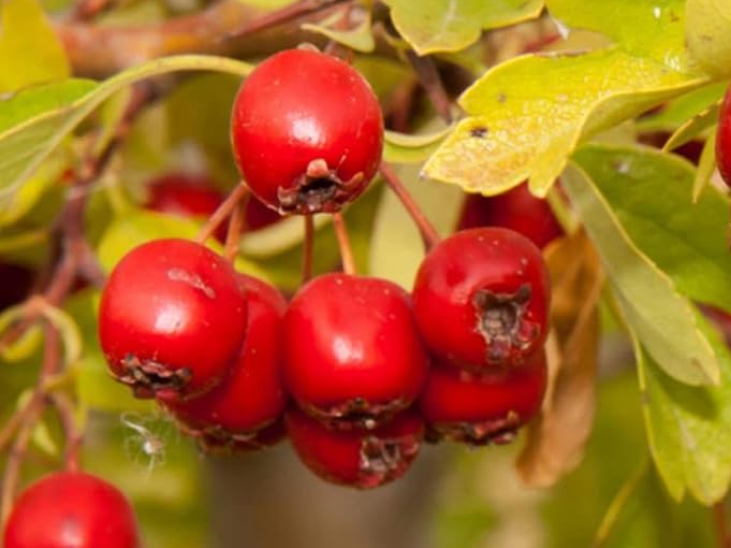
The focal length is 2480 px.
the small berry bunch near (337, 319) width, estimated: 2.8 cm.
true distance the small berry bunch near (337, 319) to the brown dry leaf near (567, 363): 3.3 cm.
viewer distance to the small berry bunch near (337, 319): 16.7 cm.
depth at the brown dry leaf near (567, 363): 19.7 cm.
